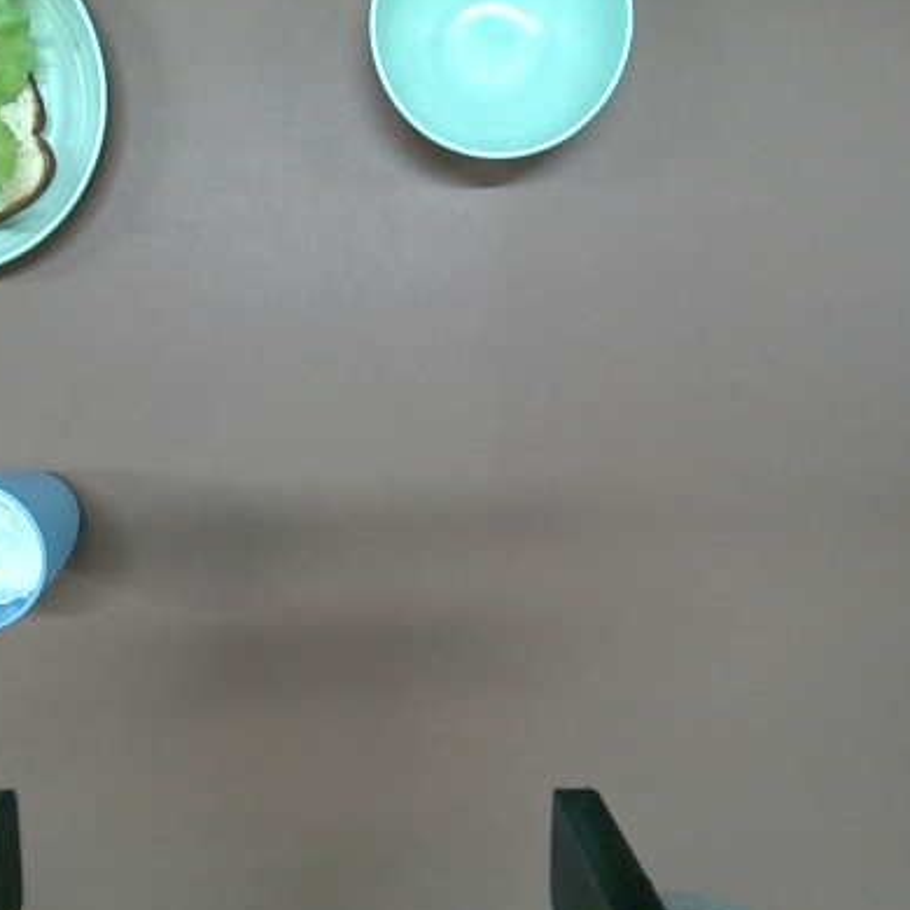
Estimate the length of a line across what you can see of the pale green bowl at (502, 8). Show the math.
True size ≈ 13.5 cm
Opposite edges: (369, 28), (631, 28)
Apparent size = 631 − 369 = 262 px
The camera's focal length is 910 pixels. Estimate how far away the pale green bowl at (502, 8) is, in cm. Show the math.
Depth = focal length × true size / apparent size = 910 × 13.5 / 262 = 46.9 cm
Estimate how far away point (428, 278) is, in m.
0.535
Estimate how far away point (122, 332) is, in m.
0.539
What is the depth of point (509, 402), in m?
0.547
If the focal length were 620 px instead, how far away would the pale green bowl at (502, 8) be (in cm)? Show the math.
Depth = focal length × true size / apparent size = 620 × 13.5 / 262 = 31.9 cm
